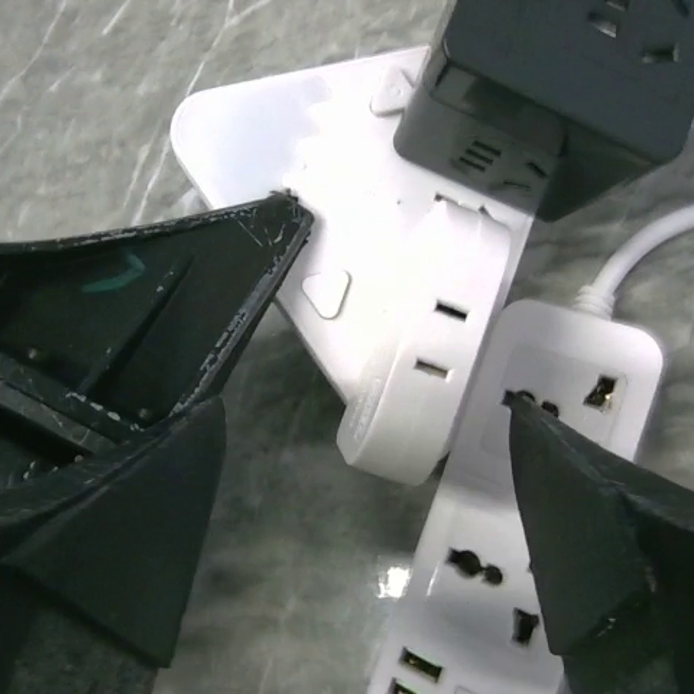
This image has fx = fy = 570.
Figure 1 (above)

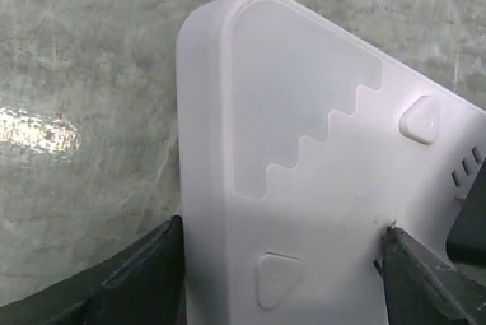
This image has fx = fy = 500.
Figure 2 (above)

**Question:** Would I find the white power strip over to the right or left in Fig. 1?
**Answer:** right

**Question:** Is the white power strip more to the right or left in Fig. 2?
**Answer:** right

